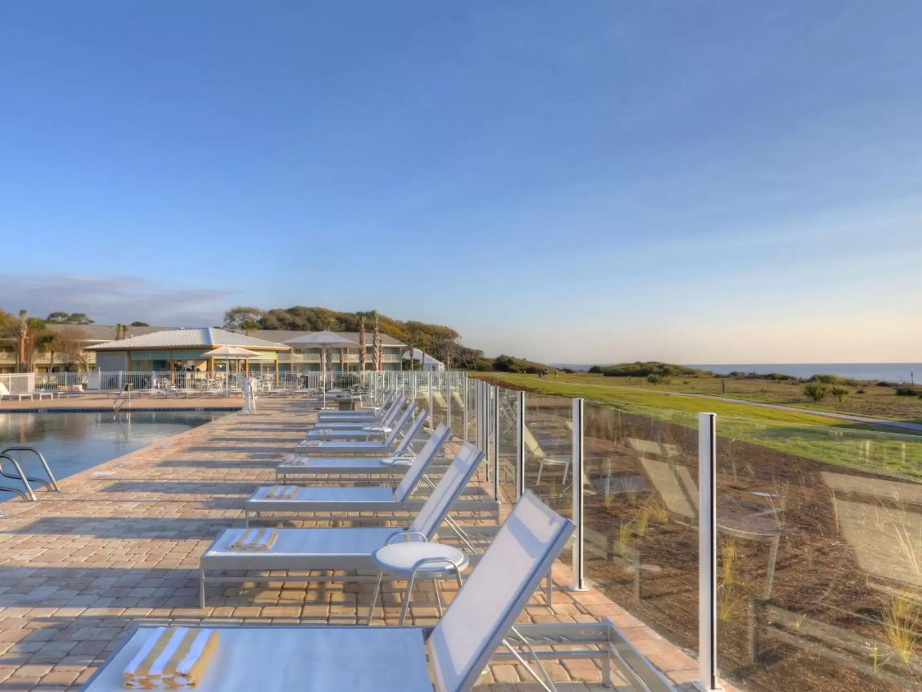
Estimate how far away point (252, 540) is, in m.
3.70
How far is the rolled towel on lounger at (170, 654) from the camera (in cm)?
209.0
